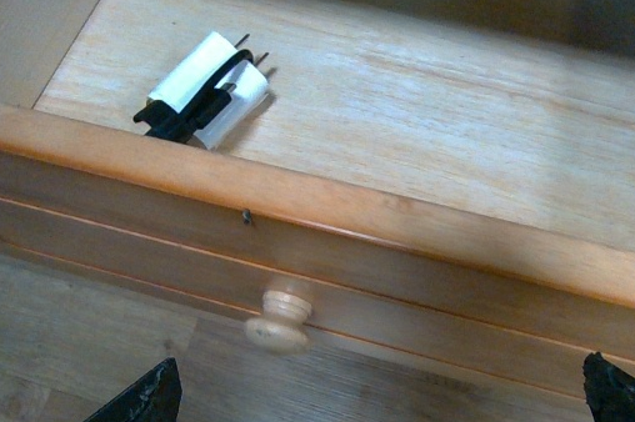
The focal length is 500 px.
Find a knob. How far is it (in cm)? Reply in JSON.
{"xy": [278, 320], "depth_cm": 16.6}
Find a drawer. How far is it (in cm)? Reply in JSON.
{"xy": [458, 235], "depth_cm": 11.4}
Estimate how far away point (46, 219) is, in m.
0.172
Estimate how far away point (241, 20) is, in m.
0.279
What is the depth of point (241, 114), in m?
0.240
